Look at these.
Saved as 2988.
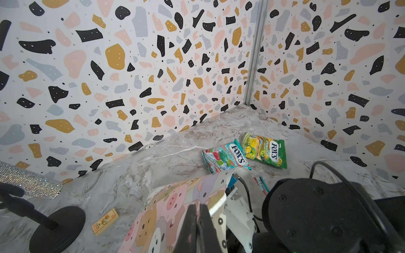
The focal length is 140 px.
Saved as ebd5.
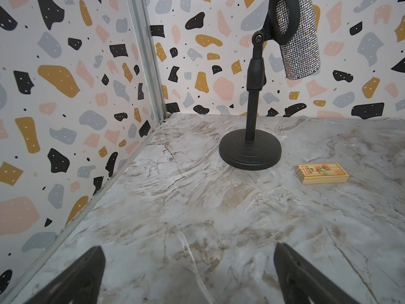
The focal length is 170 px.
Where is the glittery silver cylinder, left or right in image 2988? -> left
